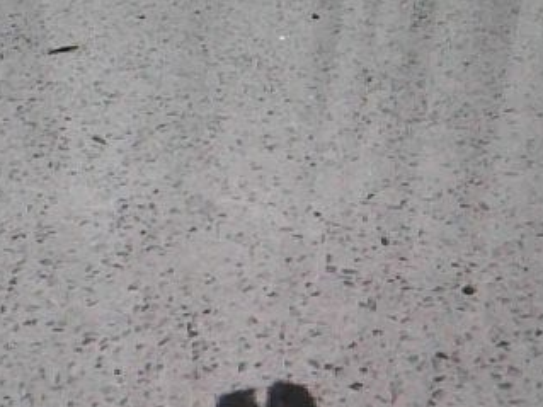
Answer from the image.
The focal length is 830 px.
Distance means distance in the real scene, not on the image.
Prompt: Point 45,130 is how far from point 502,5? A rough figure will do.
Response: Taking depth into account, point 502,5 and point 45,130 are 20 cm apart.

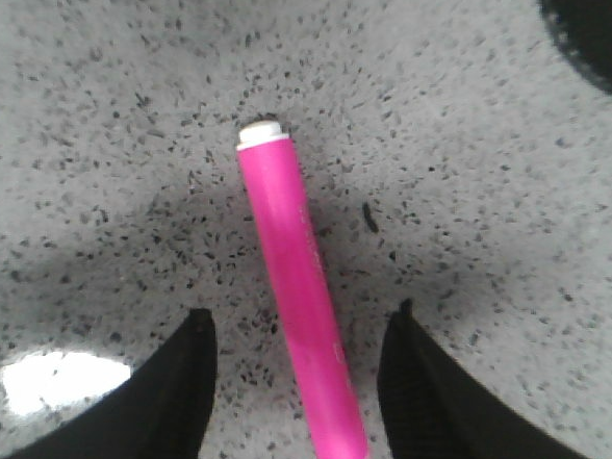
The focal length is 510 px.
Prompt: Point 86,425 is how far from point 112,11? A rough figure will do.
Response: Taking depth into account, point 112,11 and point 86,425 are 11 cm apart.

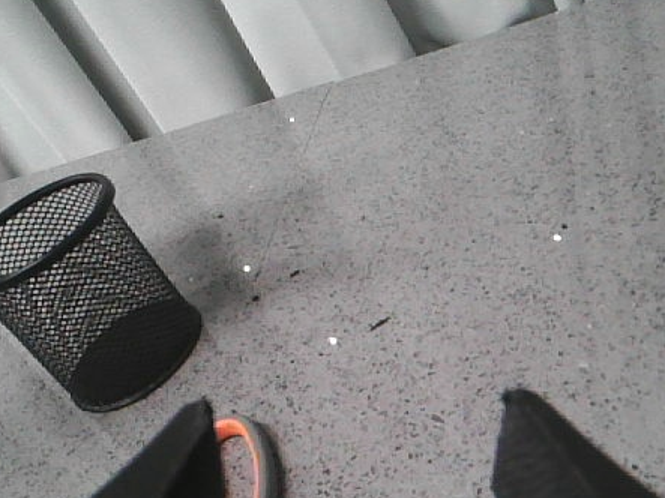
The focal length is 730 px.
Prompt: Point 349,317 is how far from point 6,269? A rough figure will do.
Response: Taking depth into account, point 6,269 and point 349,317 are 18 cm apart.

